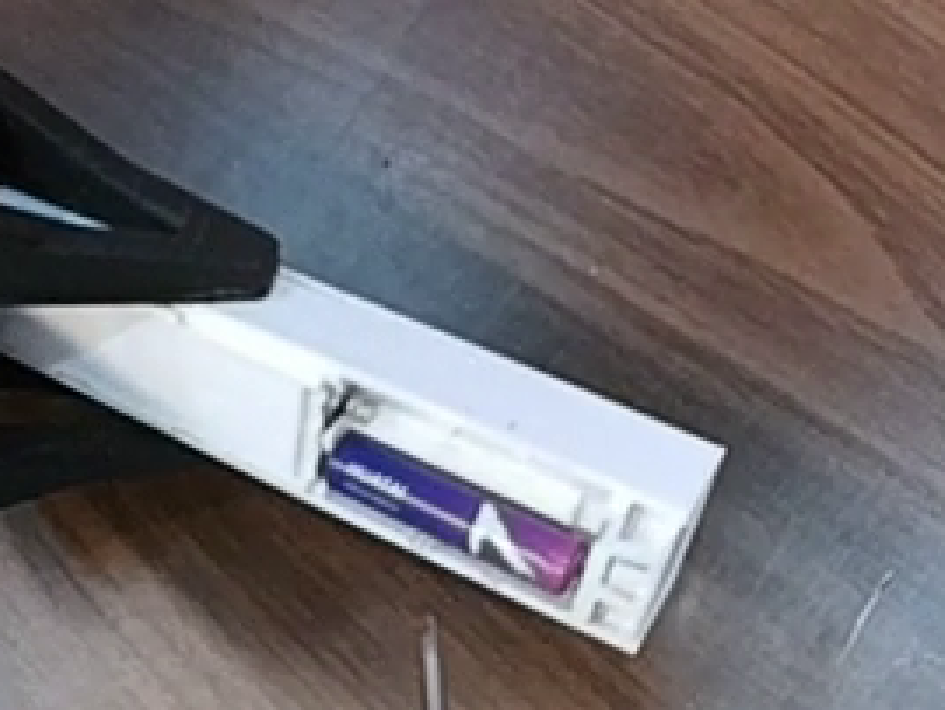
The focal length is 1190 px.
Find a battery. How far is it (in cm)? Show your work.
Location: (365, 470)
Edge pixels: (326, 454), (583, 572)
Size in the image = sqrt((583 - 326)**2 + (572 - 454)**2) = 283 px
Actual size ~ 4.5 cm
Depth = focal length * actual size / size in the image = 1190 * 4.5 / 283 = 18.9 cm
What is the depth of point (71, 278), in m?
0.177
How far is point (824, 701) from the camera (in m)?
0.203
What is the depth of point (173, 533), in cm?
24.5
